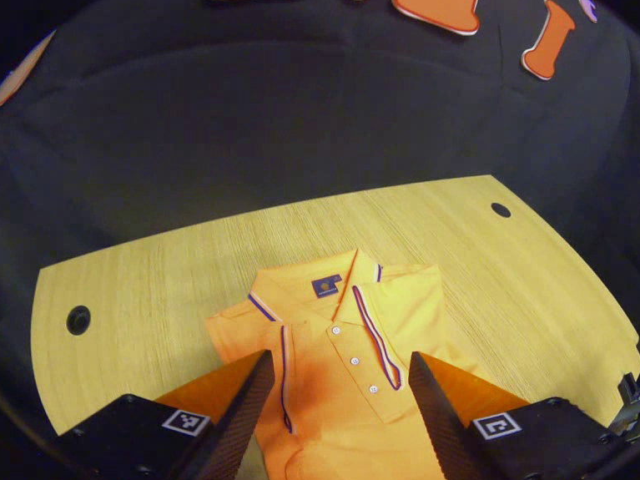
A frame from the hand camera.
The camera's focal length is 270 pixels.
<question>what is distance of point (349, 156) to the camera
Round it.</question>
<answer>16 inches</answer>
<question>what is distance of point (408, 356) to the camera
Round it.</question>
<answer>10 inches</answer>
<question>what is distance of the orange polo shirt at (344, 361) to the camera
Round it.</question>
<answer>10 inches</answer>
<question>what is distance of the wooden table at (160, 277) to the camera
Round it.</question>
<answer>13 inches</answer>
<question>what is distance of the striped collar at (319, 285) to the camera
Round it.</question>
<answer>13 inches</answer>
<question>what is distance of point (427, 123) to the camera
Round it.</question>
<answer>15 inches</answer>
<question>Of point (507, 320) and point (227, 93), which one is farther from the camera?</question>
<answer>point (507, 320)</answer>
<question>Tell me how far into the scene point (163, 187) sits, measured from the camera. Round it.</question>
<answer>13 inches</answer>
